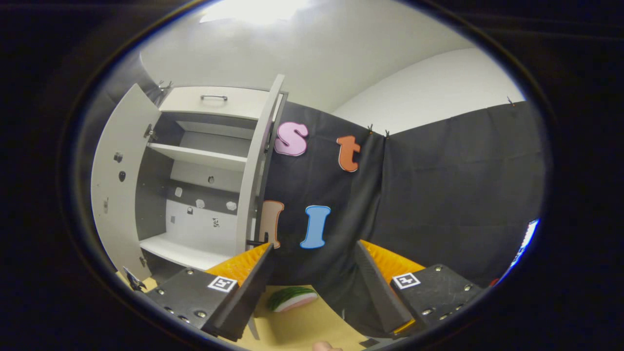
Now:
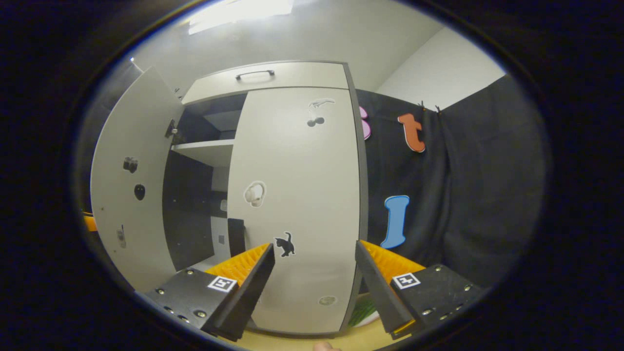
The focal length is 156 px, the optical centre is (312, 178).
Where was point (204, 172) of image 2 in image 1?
[166, 163]
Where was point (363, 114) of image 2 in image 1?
[305, 132]
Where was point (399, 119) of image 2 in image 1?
[338, 140]
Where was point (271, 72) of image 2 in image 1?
[225, 98]
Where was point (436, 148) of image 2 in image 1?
[369, 170]
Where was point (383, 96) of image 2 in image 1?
[333, 117]
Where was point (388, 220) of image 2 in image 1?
[308, 225]
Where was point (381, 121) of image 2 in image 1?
[319, 140]
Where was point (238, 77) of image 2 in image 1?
[202, 97]
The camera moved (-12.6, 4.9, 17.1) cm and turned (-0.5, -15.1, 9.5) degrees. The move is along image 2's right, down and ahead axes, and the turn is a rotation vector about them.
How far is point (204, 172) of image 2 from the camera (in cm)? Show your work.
Same point in image 1: (166, 163)
Lens distortion: too large to triangulate
Depth ≈ 51.1 cm
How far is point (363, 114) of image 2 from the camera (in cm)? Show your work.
Same point in image 1: (305, 132)
Lens distortion: too large to triangulate
Depth ≈ 72.6 cm
